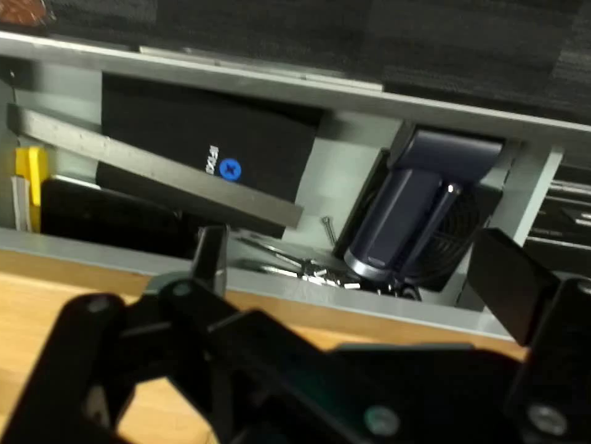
1. Is there a flat black box in view?
Yes.
2. Work out how far point 477,100 is from point 339,255. I need it in mm. Tell me briefly.
About 204 mm.
3. Distance of point 550,142 relative to point 265,131, in mm? Tell me briefly.
Just about 256 mm.
4. Work out how far the metal bar located at 156,166 is from the camera's viewpoint. I need it in mm. Tell me briefly.
Its depth is about 446 mm.
5. What depth does the camera see the drawer located at 349,155 at, in mm? Tell me briefly.
The depth is 467 mm.
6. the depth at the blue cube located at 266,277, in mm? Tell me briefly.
There isn't a blue cube in this view.
